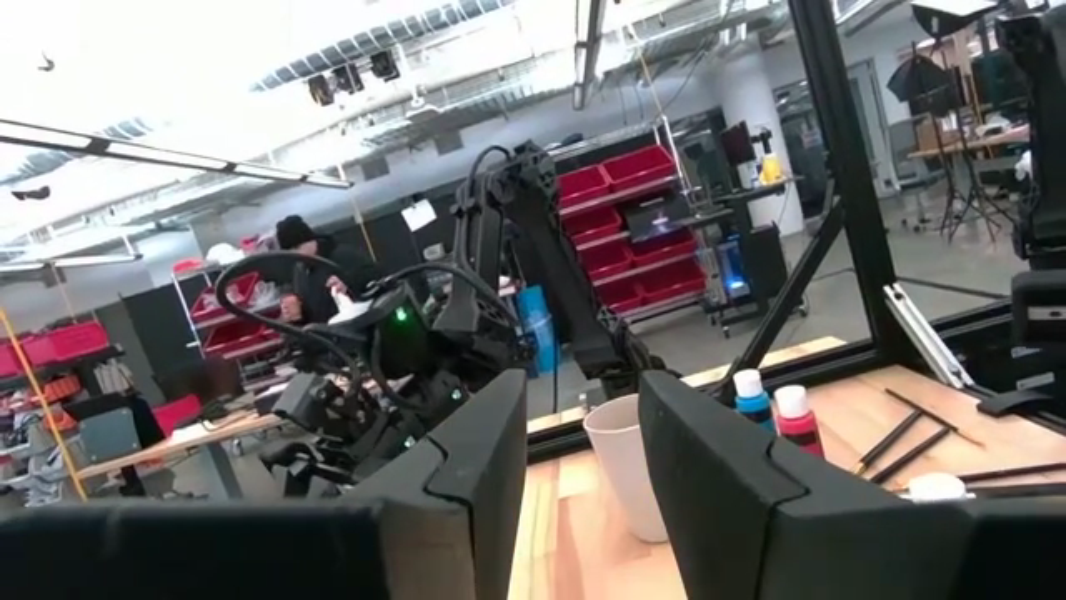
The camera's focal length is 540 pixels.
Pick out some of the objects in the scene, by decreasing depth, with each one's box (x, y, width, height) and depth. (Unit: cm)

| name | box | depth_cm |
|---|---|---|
| office chair | [888, 120, 58, 113] | 491.4 |
| red storage bin | [563, 207, 60, 38] | 454.9 |
| red storage bin | [601, 145, 75, 47] | 454.8 |
| red storage bin | [558, 165, 53, 43] | 454.2 |
| red storage bin | [636, 258, 70, 47] | 451.9 |
| red storage bin | [580, 242, 51, 41] | 451.9 |
| red storage bin | [631, 230, 65, 37] | 448.0 |
| computer monitor | [720, 122, 36, 45] | 429.7 |
| red storage bin | [23, 322, 87, 45] | 229.7 |
| white round lid | [733, 370, 30, 28] | 56.5 |
| white round lid | [775, 385, 34, 33] | 49.2 |
| red paint bottle | [775, 385, 49, 73] | 49.0 |
| white round lid | [908, 473, 60, 29] | 30.9 |

